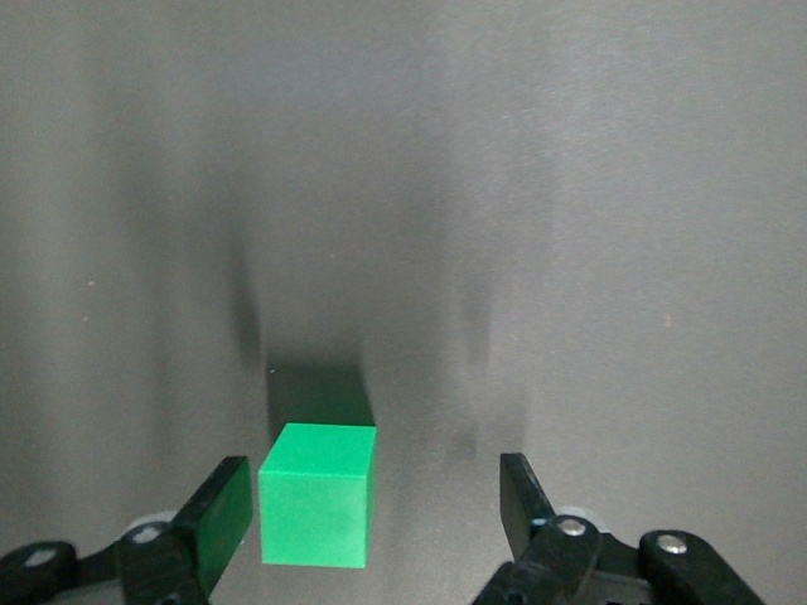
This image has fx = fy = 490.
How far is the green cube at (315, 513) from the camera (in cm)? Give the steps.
True span ≈ 4.5 cm
Edges: (313, 564), (319, 425)
Span in pixels = √((319 - 313)² + (564 - 425)²) = 139 px
Distance = focal length · true span / span in pixels = 490 · 4.5 / 139 = 15.9 cm
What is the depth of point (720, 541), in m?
0.189
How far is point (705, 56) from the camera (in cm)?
15.3
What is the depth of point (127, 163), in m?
0.164
